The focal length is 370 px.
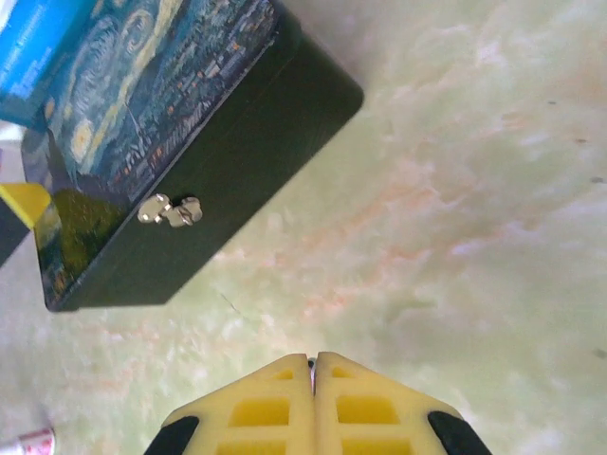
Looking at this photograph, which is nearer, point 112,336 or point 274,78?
point 274,78

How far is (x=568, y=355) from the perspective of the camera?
0.506 feet

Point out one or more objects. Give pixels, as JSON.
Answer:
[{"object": "key", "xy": [311, 362]}]

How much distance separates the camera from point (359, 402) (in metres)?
0.071

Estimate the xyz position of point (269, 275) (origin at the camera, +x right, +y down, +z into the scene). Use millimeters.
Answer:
(-25, 32, 252)

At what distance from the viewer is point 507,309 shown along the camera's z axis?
0.556 ft

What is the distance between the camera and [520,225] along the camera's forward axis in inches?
6.72

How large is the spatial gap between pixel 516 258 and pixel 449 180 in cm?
5.0

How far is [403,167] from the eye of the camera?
20.7 centimetres

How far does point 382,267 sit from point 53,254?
0.735 ft

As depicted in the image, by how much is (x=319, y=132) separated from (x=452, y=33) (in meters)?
0.091

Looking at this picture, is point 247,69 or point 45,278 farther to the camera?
point 45,278

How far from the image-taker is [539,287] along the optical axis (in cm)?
16.3

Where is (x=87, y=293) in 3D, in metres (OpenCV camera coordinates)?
(-0.144, 0.043, 0.241)

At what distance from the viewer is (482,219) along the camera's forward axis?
0.180 metres

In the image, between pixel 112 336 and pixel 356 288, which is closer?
pixel 356 288

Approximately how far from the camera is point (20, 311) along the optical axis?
0.487m

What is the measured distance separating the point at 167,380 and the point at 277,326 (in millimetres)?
125
